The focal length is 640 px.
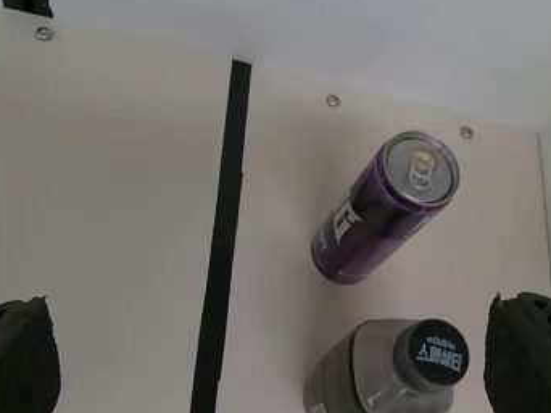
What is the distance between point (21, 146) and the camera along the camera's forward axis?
51.1 centimetres

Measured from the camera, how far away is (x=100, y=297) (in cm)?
47.2

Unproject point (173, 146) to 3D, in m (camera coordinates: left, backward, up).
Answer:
(0.084, -0.543, 0.049)

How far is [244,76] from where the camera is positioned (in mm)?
591

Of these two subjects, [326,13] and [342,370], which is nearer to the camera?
[342,370]

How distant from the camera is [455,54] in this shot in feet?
1.859

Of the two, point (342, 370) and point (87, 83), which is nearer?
point (342, 370)

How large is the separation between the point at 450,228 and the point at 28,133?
14.47 inches

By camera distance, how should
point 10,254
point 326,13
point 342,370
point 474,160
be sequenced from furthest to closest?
point 474,160
point 326,13
point 10,254
point 342,370

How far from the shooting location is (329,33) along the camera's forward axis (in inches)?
21.99

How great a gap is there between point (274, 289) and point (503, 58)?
0.950 ft

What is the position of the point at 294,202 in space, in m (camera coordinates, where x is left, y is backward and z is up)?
(-0.017, -0.547, 0.003)

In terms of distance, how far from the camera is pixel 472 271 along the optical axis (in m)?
0.562

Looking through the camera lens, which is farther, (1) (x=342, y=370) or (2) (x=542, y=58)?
(2) (x=542, y=58)

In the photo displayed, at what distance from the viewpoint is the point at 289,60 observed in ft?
1.948

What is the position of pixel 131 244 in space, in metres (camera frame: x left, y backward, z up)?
(0.110, -0.496, -0.030)

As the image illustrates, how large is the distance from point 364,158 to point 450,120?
0.365 feet

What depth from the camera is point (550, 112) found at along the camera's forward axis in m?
0.625

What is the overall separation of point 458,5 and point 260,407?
13.92 inches

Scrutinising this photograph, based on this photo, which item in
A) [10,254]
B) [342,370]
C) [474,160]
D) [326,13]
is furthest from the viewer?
[474,160]

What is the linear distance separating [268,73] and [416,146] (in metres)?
0.227

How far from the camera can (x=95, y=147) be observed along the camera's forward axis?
1.724ft

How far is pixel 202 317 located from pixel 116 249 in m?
0.083
